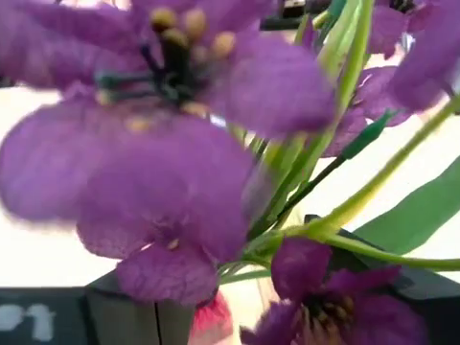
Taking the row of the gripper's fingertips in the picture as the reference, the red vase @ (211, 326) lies below it.
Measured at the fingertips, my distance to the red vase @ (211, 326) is 21.8 cm.
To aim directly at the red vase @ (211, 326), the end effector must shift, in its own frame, down.
